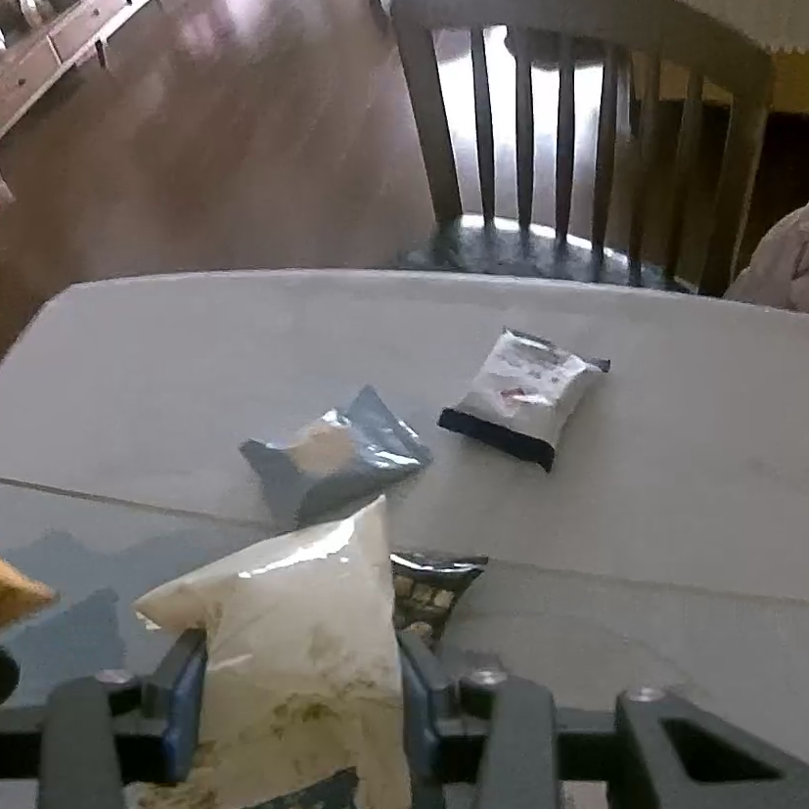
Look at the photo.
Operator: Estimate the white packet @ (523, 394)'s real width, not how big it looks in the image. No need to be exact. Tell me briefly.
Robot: I'd say 5 cm.
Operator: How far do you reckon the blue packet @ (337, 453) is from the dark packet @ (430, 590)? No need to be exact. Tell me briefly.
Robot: Looks like 10 cm.
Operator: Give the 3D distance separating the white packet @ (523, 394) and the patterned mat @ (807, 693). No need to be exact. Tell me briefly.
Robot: The distance is about 21 cm.
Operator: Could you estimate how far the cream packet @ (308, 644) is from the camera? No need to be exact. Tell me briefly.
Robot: Approximately 13 cm.
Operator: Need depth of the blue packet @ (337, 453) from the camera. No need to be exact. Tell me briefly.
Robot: I'd say 38 cm.
